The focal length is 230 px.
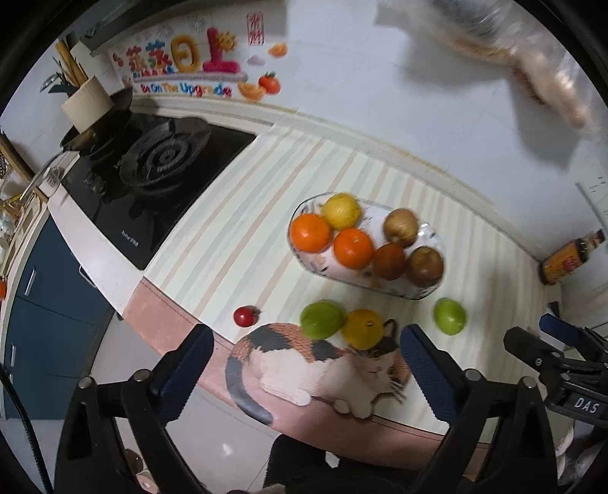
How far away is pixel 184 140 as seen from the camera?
1.476 feet

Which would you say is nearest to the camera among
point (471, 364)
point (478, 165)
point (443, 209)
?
point (471, 364)

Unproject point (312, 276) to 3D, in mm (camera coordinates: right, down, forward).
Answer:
(11, 28, 361)

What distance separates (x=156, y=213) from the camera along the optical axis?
395 millimetres

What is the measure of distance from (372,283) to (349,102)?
35.6 cm

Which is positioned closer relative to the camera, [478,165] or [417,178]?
[478,165]

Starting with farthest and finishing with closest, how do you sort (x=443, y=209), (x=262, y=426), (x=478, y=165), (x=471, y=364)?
(x=262, y=426), (x=443, y=209), (x=478, y=165), (x=471, y=364)

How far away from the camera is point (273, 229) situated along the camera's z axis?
39.2 cm

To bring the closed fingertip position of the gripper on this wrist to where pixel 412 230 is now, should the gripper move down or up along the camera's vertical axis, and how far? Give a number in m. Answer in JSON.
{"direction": "up", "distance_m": 0.077}

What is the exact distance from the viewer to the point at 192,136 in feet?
1.469

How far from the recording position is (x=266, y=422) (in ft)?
0.886

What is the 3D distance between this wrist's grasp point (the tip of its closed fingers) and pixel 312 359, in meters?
0.212

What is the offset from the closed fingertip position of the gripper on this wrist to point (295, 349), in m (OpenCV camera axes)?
(-0.014, 0.095, 0.186)

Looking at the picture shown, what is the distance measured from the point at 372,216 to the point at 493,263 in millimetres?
301

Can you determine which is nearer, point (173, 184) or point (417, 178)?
point (173, 184)

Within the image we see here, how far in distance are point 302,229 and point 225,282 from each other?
147 millimetres

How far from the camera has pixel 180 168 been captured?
0.419 meters

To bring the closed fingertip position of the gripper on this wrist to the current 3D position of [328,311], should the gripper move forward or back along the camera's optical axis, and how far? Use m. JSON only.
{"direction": "forward", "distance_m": 0.166}

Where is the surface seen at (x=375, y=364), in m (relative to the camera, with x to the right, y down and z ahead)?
(0.104, 0.158, 0.309)

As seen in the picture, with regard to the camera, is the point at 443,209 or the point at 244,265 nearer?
the point at 244,265

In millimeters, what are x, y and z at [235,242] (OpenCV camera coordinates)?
(-119, -26, 379)

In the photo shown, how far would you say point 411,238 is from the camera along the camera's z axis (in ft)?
1.103

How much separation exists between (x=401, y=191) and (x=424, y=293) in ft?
0.732

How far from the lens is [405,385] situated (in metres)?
0.295

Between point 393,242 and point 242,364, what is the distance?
0.299 m

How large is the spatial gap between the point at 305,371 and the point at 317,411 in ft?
0.210

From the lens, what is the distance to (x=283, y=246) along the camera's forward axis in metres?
0.380
